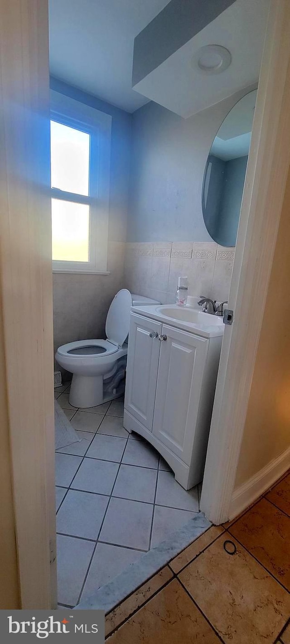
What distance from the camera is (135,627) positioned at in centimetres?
79

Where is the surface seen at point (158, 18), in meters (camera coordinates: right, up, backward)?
(0.07, 1.54, -1.33)

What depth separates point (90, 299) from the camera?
2.27 m

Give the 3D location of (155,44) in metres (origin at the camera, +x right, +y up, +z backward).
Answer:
(0.05, 1.40, -1.32)

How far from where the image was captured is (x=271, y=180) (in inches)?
32.5

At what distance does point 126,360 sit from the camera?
86.8 inches

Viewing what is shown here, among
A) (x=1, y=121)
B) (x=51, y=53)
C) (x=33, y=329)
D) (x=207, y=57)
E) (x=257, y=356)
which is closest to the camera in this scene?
(x=1, y=121)

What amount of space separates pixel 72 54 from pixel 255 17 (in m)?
1.18

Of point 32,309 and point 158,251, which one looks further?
point 158,251

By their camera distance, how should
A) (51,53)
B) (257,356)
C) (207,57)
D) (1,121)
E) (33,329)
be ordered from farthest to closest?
(51,53) → (207,57) → (257,356) → (33,329) → (1,121)

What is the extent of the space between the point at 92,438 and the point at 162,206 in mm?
1672

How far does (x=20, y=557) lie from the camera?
57 centimetres

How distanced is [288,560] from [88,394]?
1.40 metres

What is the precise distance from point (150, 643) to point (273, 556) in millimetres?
563

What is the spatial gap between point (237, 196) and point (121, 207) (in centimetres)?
113

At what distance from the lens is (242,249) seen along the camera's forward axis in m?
0.89

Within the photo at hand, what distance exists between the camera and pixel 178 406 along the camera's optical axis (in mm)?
1273

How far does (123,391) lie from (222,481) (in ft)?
3.97

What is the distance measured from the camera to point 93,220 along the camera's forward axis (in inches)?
86.7

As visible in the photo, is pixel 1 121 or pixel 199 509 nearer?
pixel 1 121

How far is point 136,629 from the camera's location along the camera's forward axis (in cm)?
79

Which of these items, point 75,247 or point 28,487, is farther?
point 75,247

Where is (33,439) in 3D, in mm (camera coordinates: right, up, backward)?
(-228, -239, -533)
